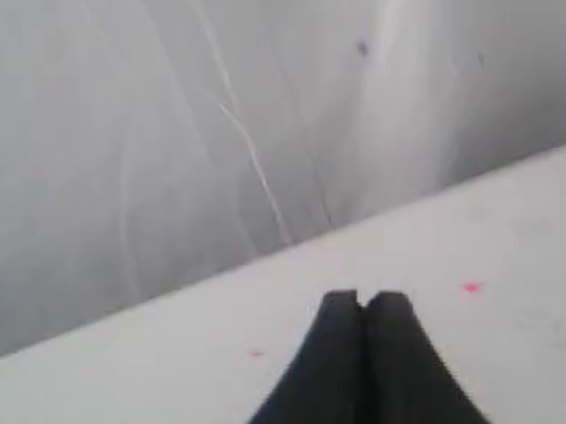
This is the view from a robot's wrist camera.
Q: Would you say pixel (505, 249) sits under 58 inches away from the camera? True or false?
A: true
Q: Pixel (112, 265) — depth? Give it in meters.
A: 0.777
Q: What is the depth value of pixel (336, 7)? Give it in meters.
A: 0.706
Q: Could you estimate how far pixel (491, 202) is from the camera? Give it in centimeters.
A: 69.5
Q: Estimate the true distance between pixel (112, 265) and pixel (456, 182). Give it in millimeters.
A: 358
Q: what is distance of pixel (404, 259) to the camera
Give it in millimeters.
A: 652
